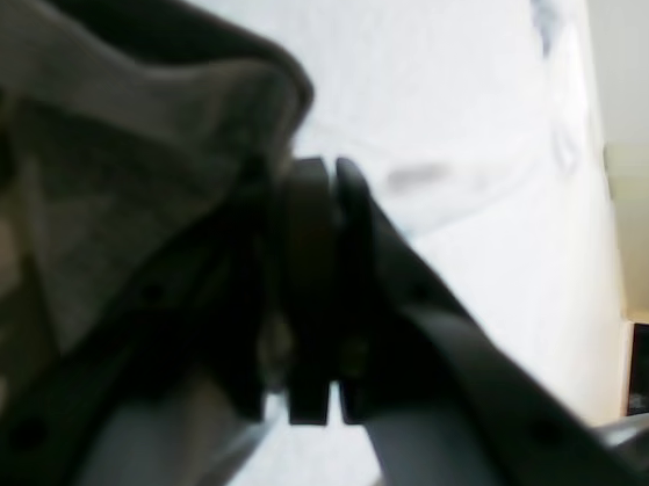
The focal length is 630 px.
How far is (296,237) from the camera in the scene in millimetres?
96

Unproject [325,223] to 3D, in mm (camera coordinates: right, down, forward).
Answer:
(0, -3, 98)

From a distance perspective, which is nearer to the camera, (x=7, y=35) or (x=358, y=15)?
(x=7, y=35)

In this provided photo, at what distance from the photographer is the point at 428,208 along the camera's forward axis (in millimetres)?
327

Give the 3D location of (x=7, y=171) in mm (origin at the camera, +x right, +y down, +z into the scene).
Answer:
(-63, -14, 122)

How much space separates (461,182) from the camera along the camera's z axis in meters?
0.371

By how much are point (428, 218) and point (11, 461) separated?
28.3cm

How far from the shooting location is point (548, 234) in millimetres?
574

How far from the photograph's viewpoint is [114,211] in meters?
0.132

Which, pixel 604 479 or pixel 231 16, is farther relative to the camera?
pixel 231 16

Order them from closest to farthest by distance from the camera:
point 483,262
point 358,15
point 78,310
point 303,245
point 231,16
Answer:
1. point 303,245
2. point 78,310
3. point 231,16
4. point 358,15
5. point 483,262

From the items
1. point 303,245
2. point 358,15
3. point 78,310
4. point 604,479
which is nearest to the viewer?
point 604,479

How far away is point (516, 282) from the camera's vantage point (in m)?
0.478

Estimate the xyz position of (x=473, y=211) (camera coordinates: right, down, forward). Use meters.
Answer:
(0.090, -0.019, 0.392)

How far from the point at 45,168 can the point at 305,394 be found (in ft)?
0.238

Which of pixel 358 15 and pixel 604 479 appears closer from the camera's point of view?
pixel 604 479

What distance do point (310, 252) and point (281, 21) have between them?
0.142 m

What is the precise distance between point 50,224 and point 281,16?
0.121 metres

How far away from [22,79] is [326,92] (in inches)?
5.41

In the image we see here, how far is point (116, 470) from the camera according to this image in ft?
0.217

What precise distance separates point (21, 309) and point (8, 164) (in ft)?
0.099

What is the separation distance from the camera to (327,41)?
24.3cm

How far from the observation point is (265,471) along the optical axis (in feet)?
0.673
